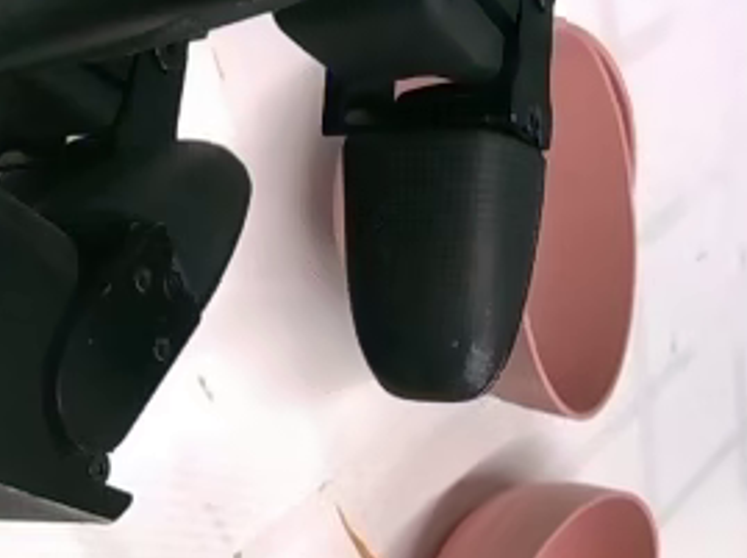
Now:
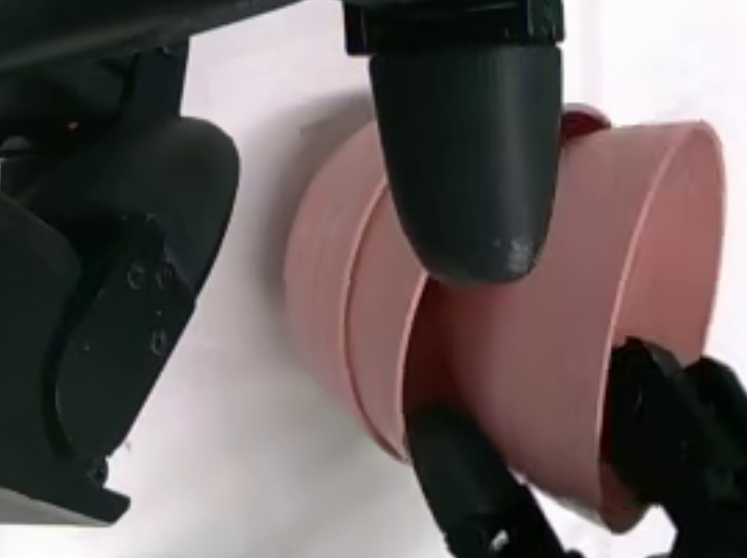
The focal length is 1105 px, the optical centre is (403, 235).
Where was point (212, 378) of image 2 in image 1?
[279, 320]
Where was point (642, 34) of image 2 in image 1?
out of view
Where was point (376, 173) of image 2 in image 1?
hidden
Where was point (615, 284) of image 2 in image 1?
moved
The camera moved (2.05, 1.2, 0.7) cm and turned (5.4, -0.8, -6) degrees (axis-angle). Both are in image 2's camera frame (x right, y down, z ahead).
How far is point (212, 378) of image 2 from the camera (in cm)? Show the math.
In image 1: (279, 320)
Lens distortion: small
With the camera's turn undone = (279, 320) rotated by (-5.4, 0.8, 6) degrees = (280, 413)
Parallax in x = 280 − 212 = 68 px
Pixels from centre = 280 − 403 = -123 px
Depth = (focal length × move right − pixels from centre × move ahead) / parallax = (1105 × 2.05 − (-123) × 0.7) / 68 = (2265.25 − (-86.1)) / 68 = 2351.35 / 68 = 34.6 cm
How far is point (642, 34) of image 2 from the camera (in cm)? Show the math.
In image 1: out of view, so can't triangulate
Depth ≈ 46.5 cm
